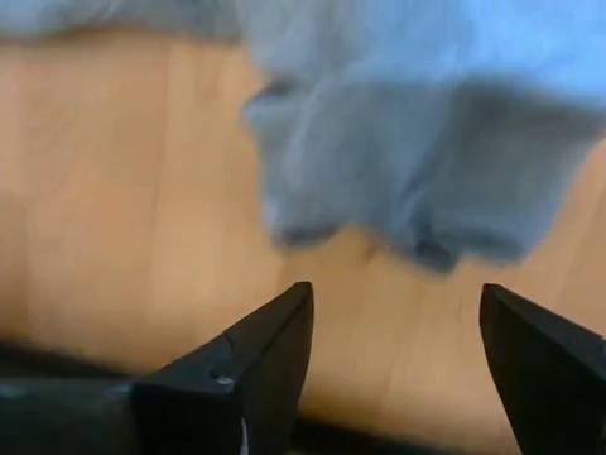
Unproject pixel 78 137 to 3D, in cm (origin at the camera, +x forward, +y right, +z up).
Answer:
(13.4, -6.9, 2.8)

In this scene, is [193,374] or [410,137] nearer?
[193,374]

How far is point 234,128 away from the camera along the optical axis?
0.125m

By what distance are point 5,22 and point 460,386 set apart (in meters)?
0.182

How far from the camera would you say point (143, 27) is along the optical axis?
0.121 metres

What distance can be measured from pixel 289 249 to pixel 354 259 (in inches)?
0.83

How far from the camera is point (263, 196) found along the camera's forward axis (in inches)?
5.10

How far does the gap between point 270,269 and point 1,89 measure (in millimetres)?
98

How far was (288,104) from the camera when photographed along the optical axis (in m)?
0.119

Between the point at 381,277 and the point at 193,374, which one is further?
the point at 381,277

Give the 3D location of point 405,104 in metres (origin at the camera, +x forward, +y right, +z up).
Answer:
(0.110, 0.028, 0.034)

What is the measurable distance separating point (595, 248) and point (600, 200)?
0.050 ft

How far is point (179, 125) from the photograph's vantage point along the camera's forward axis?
128 mm

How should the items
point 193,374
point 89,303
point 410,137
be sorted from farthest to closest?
point 89,303, point 410,137, point 193,374

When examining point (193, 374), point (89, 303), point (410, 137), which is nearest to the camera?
point (193, 374)

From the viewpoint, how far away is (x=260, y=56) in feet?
0.386

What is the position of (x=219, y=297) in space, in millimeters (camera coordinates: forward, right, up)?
(143, -28, -24)

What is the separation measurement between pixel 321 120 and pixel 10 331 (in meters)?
0.139

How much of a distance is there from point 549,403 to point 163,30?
0.131 m

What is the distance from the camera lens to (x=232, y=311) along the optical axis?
0.144 metres

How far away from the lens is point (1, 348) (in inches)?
6.32

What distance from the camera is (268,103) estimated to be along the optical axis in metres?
0.121

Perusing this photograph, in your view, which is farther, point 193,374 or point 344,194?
point 344,194
